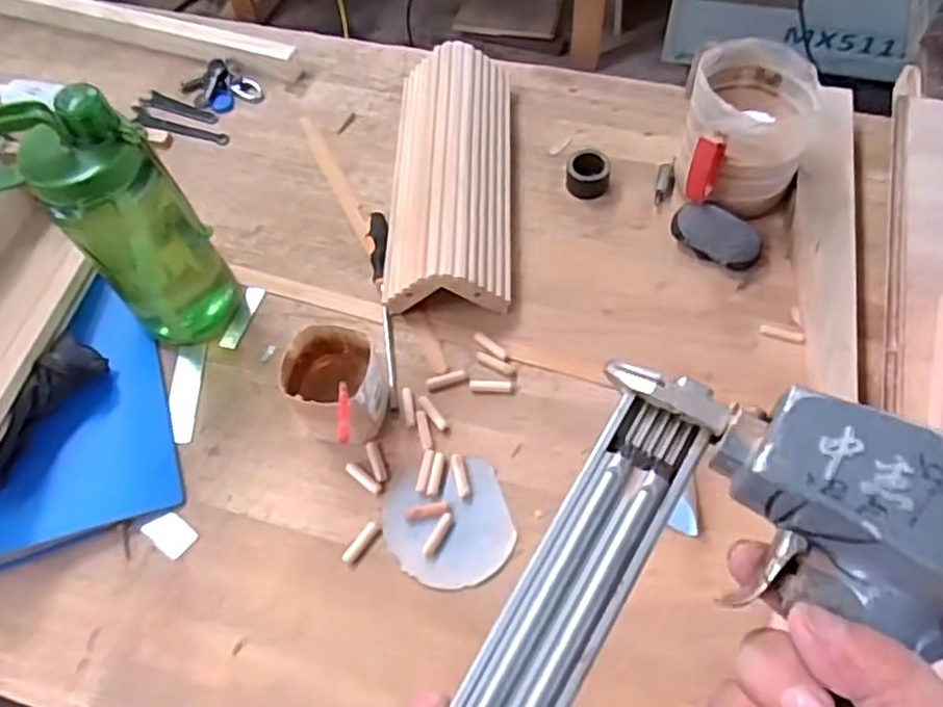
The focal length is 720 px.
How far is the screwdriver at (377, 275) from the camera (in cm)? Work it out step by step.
Edges: (378, 212), (391, 409)
Real size across the line of sight: about 20.4 cm
Apparent size = sqrt((391 - 378)^2 + (409 - 212)^2) = 197 px
Depth = focal length * real size / apparent size = 720 * 20.4 / 197 = 74.6 cm
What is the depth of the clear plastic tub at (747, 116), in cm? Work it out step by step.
Edges: (746, 38), (746, 216)
Real size across the line of sight: about 18.3 cm
Apparent size = 216 - 38 = 178 px
Depth = focal length * real size / apparent size = 720 * 18.3 / 178 = 74.0 cm
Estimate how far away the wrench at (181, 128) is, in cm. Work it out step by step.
Edges: (134, 110), (229, 142)
Real size across the line of sight: about 12.7 cm
Apparent size = sqrt((229 - 134)^2 + (142 - 110)^2) = 100 px
Depth = focal length * real size / apparent size = 720 * 12.7 / 100 = 91.4 cm
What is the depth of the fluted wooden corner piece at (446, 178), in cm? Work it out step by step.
Edges: (448, 42), (448, 291)
Real size across the line of sight: about 27.2 cm
Apparent size = 291 - 42 = 249 px
Depth = focal length * real size / apparent size = 720 * 27.2 / 249 = 78.7 cm
